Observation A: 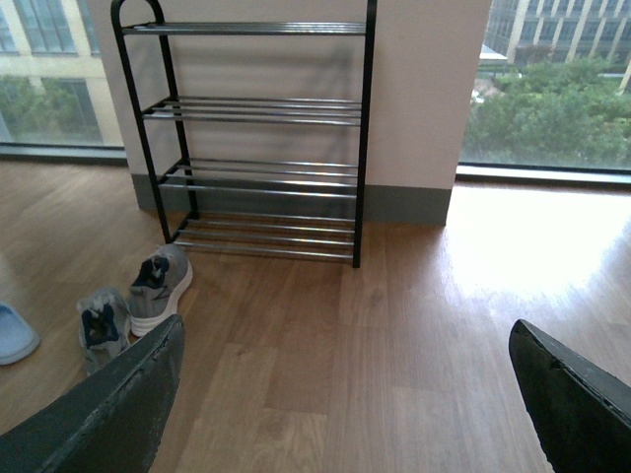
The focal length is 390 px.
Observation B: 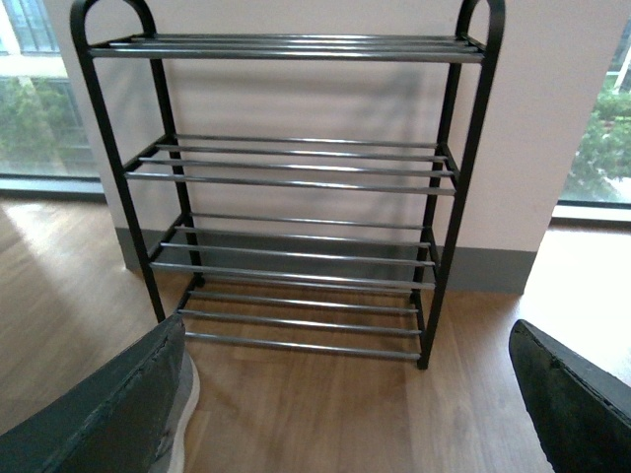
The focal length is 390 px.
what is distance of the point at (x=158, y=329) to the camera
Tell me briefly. Its depth is about 9.0 cm.
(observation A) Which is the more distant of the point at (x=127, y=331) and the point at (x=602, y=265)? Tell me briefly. the point at (x=602, y=265)
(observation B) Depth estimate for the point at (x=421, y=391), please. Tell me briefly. Around 65.8 cm.
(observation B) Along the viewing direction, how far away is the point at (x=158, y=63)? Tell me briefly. Roughly 59.9 cm.
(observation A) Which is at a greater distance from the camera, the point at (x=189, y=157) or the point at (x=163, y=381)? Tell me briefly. The point at (x=189, y=157), I'd say.
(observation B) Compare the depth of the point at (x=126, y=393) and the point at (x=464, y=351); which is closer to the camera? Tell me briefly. Closer: the point at (x=126, y=393)
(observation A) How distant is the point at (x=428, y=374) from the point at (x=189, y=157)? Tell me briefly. Best guess: 81.4 cm.
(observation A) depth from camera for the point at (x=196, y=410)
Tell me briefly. Depth: 63.7 cm.
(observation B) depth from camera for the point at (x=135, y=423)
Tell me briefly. Approximately 7.7 cm.
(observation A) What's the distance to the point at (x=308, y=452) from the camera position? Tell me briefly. Maybe 58.5 cm.
